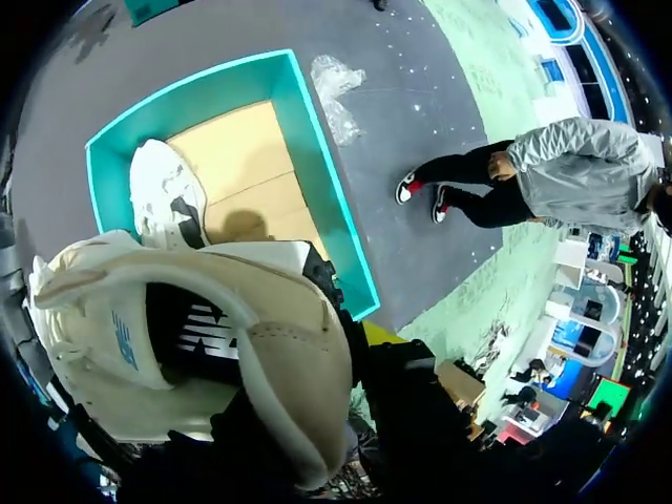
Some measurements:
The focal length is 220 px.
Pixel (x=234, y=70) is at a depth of 7.4 inches.
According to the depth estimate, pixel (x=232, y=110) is 11.7 inches from the camera.
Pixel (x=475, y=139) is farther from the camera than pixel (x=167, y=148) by 54.3 inches.
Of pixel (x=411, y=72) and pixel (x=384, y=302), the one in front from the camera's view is pixel (x=384, y=302).
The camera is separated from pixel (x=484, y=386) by 54.2 inches.
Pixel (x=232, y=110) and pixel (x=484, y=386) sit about 94.1 inches from each other.
